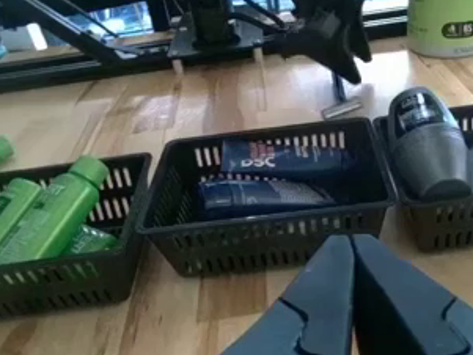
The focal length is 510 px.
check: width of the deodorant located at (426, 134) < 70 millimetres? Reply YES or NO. YES
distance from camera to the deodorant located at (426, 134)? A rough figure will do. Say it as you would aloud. Three hundred three millimetres
